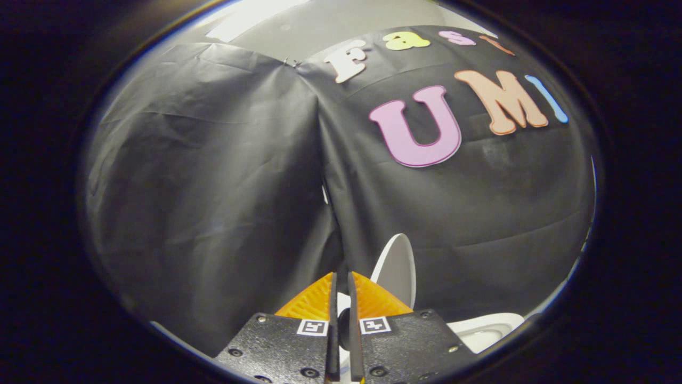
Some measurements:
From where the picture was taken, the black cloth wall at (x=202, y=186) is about 31.5 centimeters away.
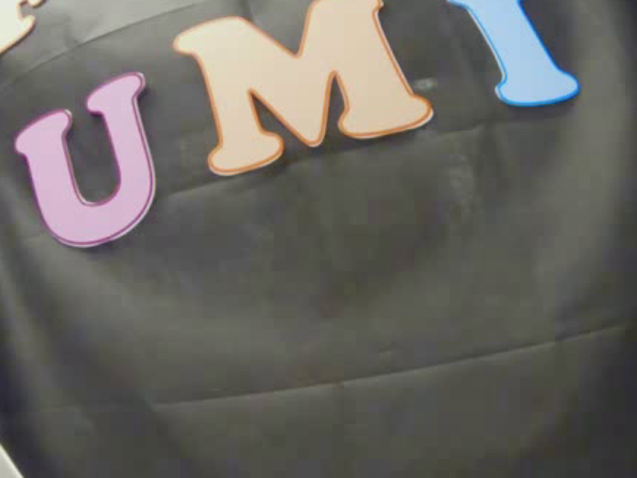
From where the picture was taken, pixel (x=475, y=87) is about 64.8 centimeters away.
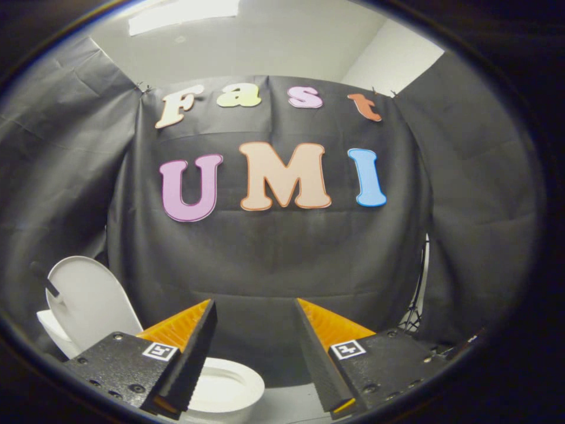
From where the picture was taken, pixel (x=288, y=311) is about 57.1 centimeters away.
